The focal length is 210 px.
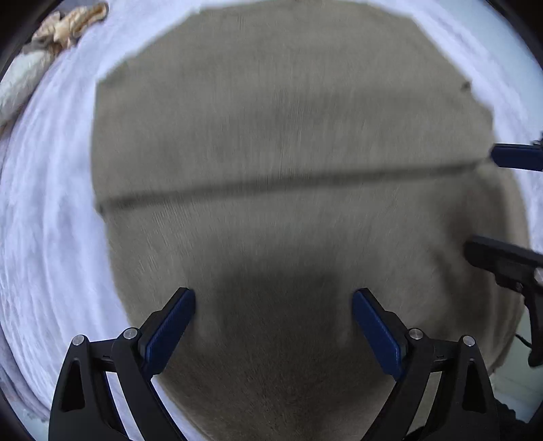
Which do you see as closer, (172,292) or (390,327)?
(390,327)

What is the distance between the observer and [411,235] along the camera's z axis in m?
0.14

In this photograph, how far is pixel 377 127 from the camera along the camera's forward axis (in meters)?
0.15

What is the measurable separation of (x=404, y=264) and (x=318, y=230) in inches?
2.96

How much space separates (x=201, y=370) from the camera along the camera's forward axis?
0.13 metres

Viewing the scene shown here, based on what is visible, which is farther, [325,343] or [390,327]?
[325,343]

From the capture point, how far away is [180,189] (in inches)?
5.82

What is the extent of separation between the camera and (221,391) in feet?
0.42

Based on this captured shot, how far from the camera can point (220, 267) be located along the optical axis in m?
0.14

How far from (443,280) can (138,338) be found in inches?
8.58

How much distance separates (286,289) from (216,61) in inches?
9.28

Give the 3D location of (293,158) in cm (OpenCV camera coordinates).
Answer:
(1.5, -5.5, 15.2)

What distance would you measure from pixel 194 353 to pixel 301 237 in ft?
0.39

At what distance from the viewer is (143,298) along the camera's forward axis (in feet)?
0.45

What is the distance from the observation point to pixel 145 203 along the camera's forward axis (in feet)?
0.48

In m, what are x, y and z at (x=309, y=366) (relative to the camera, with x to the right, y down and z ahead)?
(0.027, 0.100, 0.131)

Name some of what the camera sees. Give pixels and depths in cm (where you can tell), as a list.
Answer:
- white cover (51, 221)
- crumpled beige cloth (64, 26)
- olive-grey garment (288, 135): 15.5 cm
